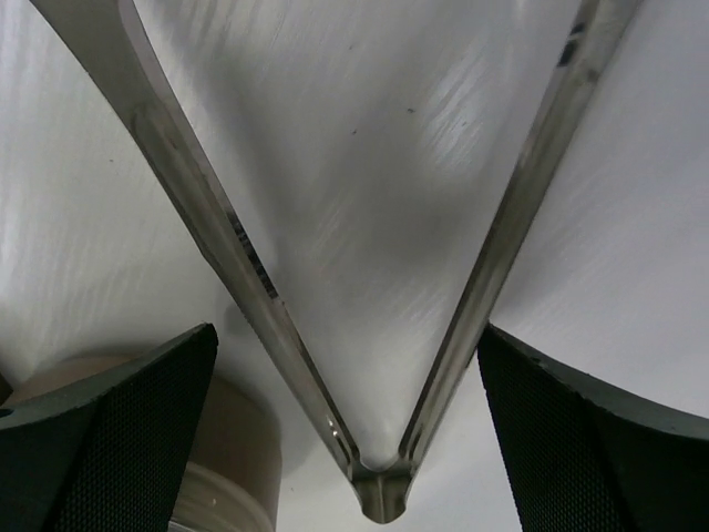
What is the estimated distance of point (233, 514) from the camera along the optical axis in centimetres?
14.0

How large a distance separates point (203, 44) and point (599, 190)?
0.109 metres

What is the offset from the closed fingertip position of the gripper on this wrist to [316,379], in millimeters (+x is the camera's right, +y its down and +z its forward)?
(-11, 22, 19)

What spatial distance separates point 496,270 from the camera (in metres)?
0.137

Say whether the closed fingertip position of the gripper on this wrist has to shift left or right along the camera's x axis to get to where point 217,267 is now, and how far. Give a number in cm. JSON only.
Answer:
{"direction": "left", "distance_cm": 3.9}

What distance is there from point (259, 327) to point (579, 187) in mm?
110

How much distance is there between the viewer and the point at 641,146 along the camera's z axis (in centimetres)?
11.2

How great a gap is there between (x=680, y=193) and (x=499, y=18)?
7.3 centimetres

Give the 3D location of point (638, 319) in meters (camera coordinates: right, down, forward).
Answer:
(0.098, 0.017, 0.149)

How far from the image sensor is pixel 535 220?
0.126m

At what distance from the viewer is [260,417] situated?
175 mm

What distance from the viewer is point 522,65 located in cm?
10.1

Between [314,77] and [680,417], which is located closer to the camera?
[680,417]

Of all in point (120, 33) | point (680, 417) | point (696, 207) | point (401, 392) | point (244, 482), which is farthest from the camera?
point (401, 392)

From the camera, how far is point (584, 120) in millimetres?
109

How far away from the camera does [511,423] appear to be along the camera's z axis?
0.383 ft

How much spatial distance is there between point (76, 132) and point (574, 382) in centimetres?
13.5

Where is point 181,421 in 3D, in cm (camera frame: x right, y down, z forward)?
(-4.7, 4.1, 11.7)

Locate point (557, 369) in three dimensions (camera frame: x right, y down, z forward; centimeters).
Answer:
(4.8, 2.4, 10.2)

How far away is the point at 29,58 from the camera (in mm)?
101

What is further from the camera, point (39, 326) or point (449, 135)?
point (39, 326)

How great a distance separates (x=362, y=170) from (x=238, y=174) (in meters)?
0.034

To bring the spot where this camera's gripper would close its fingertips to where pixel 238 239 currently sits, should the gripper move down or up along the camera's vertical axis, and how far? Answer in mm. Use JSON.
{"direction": "up", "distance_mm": 29}

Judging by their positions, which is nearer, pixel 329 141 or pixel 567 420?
pixel 567 420

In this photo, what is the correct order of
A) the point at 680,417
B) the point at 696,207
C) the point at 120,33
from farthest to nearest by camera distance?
the point at 696,207 > the point at 120,33 > the point at 680,417

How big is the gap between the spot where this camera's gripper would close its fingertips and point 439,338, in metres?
0.035

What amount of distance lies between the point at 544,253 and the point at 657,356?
0.232 feet
